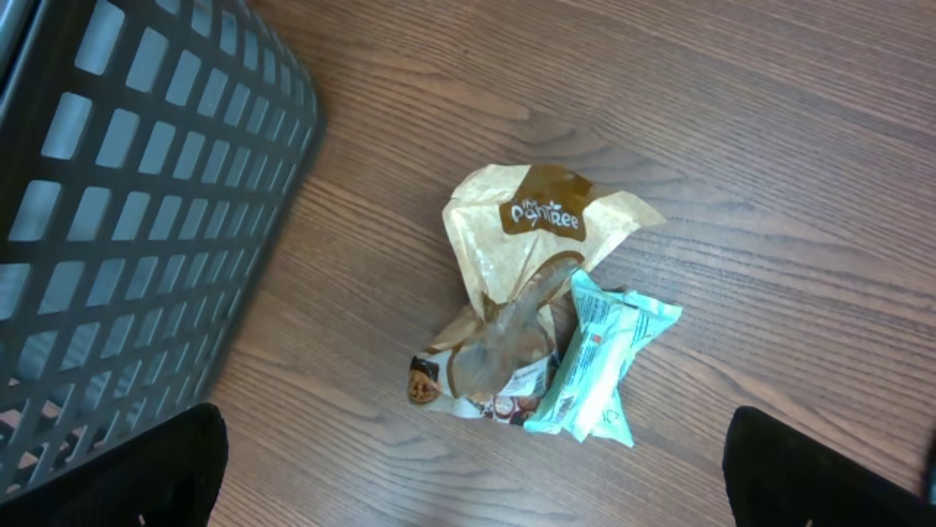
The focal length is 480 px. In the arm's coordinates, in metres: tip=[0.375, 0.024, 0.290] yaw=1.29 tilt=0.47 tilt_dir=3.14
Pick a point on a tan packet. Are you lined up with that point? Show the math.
Tan packet: pixel (534, 220)
Spot straight below the gripper: (513, 316)
Offset right in the image ≈ 0.012 m
Offset up in the image ≈ 0.062 m
Image right, in the arm's axes = (cos(yaw), sin(yaw)) = (cos(1.29), sin(1.29)) = (0.277, 0.961)
Image up, in the arm's axes = (-sin(yaw), cos(yaw)) = (-0.961, 0.277)
Move = offset right × image right + offset up × image up = 0.012 × (0.277, 0.961) + 0.062 × (-0.961, 0.277) = (-0.056, 0.029) m
Target = tip + move = (0.375, 0.024) + (-0.056, 0.029) = (0.319, 0.053) m
Length of the move = √((-0.056)² + 0.029²) = 0.063 m
Lined up (within 0.02 m)? 0.063 ≥ 0.02, so no
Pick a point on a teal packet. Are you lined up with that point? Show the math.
Teal packet: pixel (622, 316)
Spot straight below the gripper: (513, 316)
Offset right in the image ≈ 0.075 m
Offset up in the image ≈ -0.002 m
Image right, in the arm's axes = (cos(yaw), sin(yaw)) = (cos(1.29), sin(1.29)) = (0.277, 0.961)
Image up, in the arm's axes = (-sin(yaw), cos(yaw)) = (-0.961, 0.277)
Move = offset right × image right + offset up × image up = 0.075 × (0.277, 0.961) + (-0.002) × (-0.961, 0.277) = (0.023, 0.072) m
Target = tip + move = (0.375, 0.024) + (0.023, 0.072) = (0.398, 0.096) m
Length of the move = √(0.023² + 0.072²) = 0.076 m
Lined up (within 0.02 m)? 0.076 ≥ 0.02, so no
